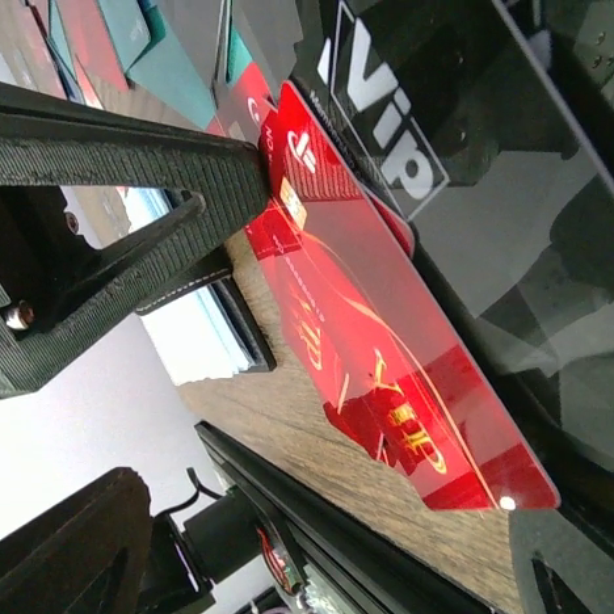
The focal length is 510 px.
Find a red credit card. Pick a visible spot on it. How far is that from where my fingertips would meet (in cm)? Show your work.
Where the fingertips would meet: at (331, 499), depth ≈ 9.5 cm
Red credit card: at (402, 387), depth ≈ 11.0 cm
Ahead = object depth - fingertip depth = 11.0 - 9.5 = 1.5 cm
Right of the fingertips ≈ 1.5 cm
Down from the fingertips ≈ -1.9 cm
Straight-line distance = sqrt(ahead^2 + right^2 + down^2) = sqrt(1.5^2 + 1.5^2 + (-1.9)^2) = 2.8 cm
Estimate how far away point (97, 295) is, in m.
0.121
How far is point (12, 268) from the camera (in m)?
0.118
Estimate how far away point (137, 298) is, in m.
0.125
